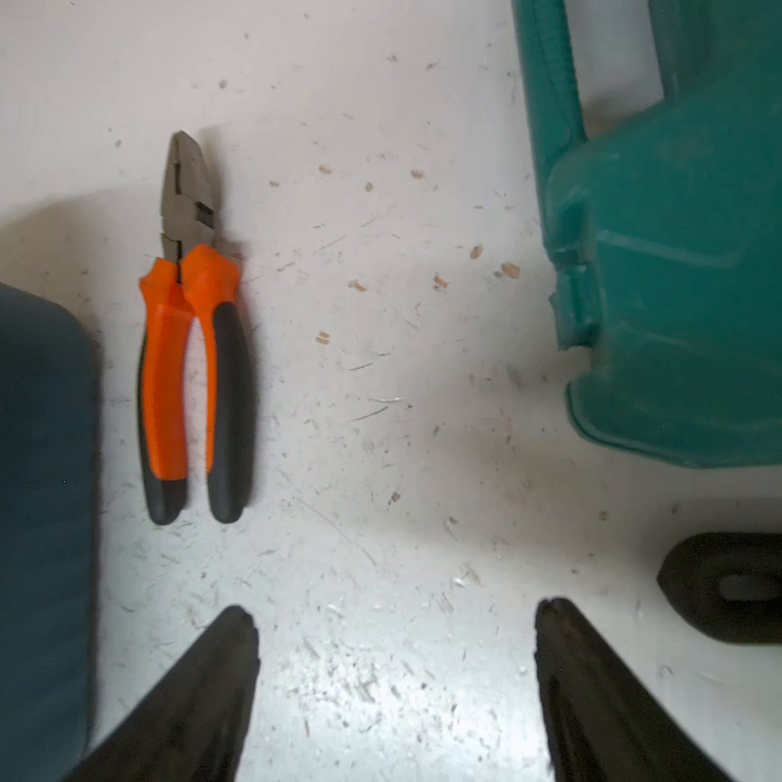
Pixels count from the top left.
**Question:** Does the part of the case at <767, 270> fall inside the left half of the frame?
(a) no (b) yes
**Answer:** a

**Question:** If x were measured rightward from the left edge, which of the orange pliers at <186, 290> and the image centre would have the higher x, the object or the centre?
(a) the centre (b) the object
**Answer:** a

